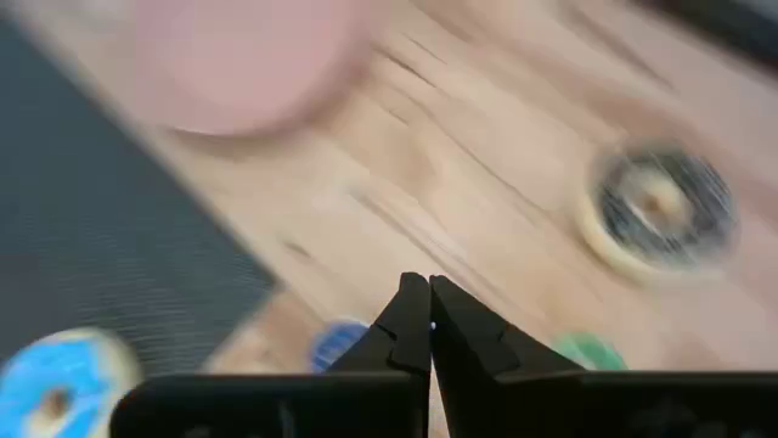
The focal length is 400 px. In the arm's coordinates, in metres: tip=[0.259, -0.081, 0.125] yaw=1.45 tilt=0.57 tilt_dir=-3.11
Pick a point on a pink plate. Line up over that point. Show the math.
Pink plate: at (241, 60)
Where the gripper would land: (429, 298)
Error right in the image: about -0.141 m
Error up in the image: about 0.181 m
Image right, in the arm's axes = (cos(yaw), sin(yaw)) = (cos(1.45), sin(1.45)) = (0.121, 0.993)
Image up, in the arm's axes = (-sin(yaw), cos(yaw)) = (-0.993, 0.121)
Move = error right * image right + error up * image up = -0.141 * (0.121, 0.993) + 0.181 * (-0.993, 0.121) = (-0.197, -0.118) m
Goal = tip + move = (0.259, -0.081) + (-0.197, -0.118) = (0.062, -0.199) m
Distance to move = sqrt((-0.197)^2 + (-0.118)^2) = 0.230 m
Lined up before moving (within 0.02 m)? 0.230 >= 0.02, so no
